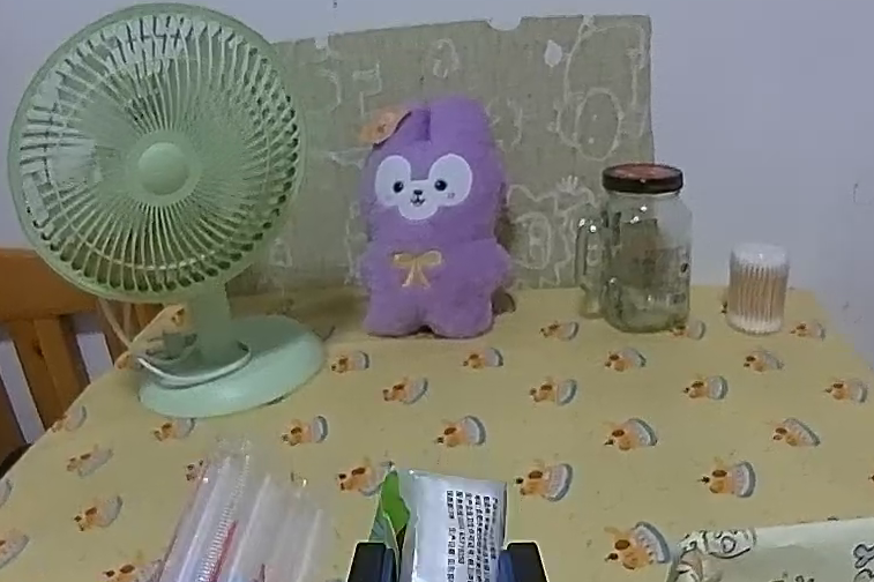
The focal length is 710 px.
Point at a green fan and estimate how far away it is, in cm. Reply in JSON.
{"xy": [156, 139], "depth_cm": 41.9}
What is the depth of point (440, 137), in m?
0.622
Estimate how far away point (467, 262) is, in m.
0.616
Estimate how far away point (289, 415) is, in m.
0.545
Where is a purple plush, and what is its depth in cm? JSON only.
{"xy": [432, 196], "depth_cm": 60.9}
